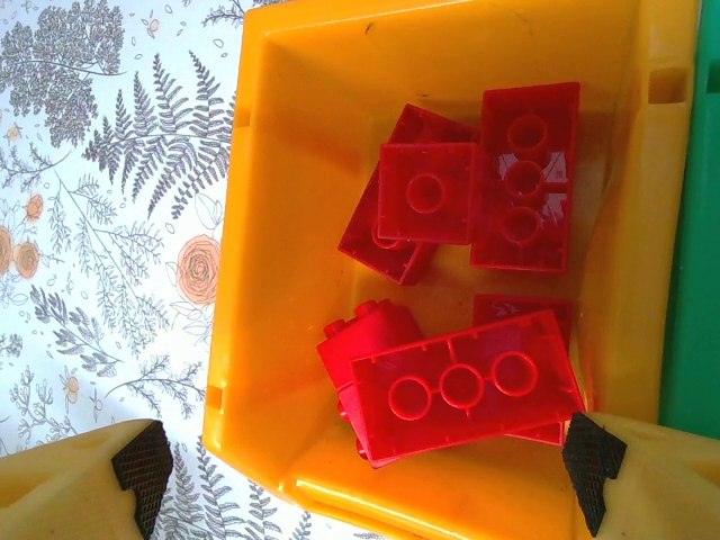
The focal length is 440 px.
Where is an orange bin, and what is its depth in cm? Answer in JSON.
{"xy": [331, 70], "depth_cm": 14.8}
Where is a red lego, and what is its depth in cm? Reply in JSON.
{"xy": [429, 179], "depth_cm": 14.3}
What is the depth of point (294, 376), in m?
0.17
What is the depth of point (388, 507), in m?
0.15
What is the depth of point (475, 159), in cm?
13.6
